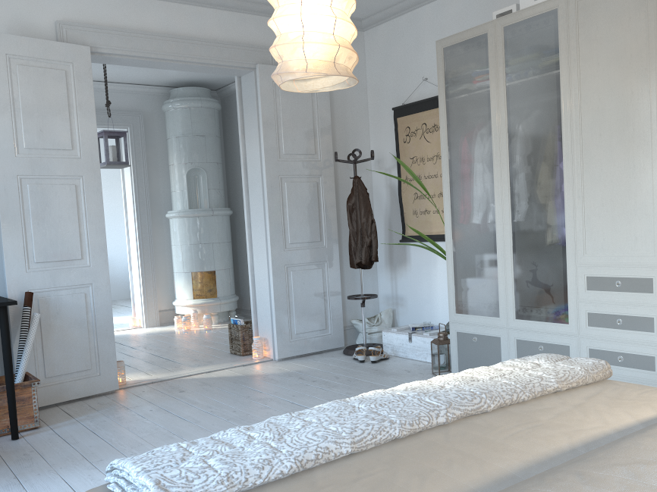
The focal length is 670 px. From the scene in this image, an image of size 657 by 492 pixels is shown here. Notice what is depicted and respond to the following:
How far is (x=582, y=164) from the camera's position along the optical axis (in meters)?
3.47

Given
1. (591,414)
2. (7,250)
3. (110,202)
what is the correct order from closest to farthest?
(591,414) → (7,250) → (110,202)

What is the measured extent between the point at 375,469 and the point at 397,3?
15.8 feet

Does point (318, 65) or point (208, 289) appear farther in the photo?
point (208, 289)

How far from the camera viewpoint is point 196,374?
16.6 ft

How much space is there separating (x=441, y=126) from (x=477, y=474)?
128 inches

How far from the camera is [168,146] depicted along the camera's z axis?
789cm

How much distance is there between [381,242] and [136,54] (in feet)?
8.31

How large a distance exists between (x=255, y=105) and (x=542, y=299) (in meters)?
2.89

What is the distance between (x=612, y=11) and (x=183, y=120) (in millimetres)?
5382

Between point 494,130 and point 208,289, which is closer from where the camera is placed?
point 494,130

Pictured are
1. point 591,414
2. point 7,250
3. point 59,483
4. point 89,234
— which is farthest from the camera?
point 89,234

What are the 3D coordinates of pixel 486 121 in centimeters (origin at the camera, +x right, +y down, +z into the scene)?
(158, -124, 675)

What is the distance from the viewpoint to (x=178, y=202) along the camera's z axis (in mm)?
7812

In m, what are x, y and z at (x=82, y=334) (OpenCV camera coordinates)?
(-1.63, 0.59, 4.48)

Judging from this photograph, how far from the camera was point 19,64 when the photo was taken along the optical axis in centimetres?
426

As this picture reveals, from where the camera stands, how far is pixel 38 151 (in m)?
4.33

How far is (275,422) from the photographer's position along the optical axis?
159 cm

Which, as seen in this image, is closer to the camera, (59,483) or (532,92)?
(59,483)

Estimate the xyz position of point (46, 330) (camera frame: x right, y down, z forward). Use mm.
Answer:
(-1801, 539, 4315)

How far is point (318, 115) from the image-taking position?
18.4 feet

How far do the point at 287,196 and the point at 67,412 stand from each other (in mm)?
2297

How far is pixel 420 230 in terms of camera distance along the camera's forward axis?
18.2 ft
